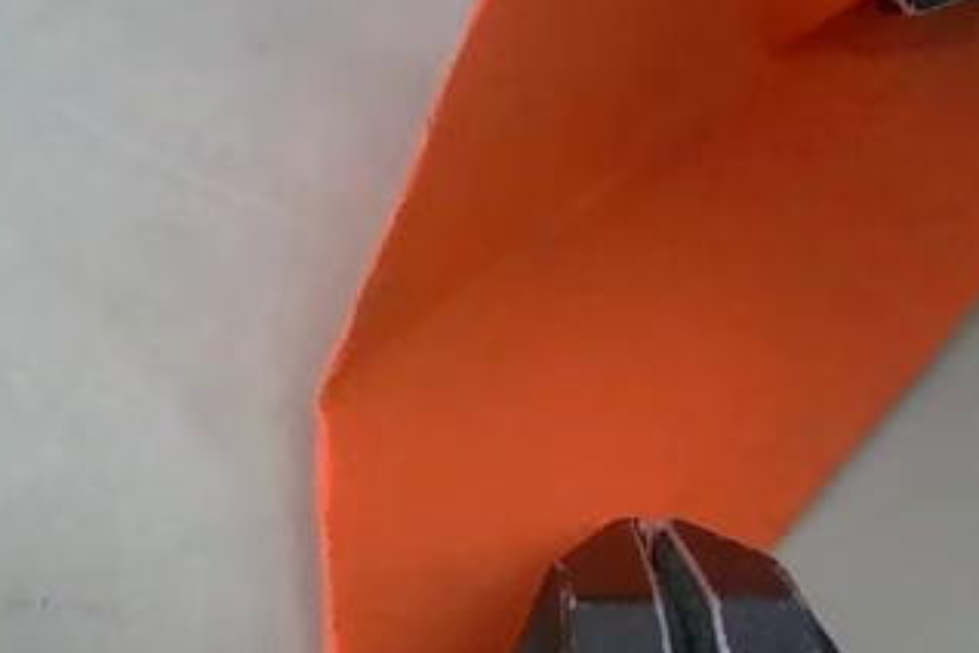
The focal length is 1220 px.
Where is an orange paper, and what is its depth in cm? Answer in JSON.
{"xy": [715, 192], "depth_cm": 12.9}
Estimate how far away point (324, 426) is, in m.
0.10
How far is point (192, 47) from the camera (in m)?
0.13
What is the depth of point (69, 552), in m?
0.10
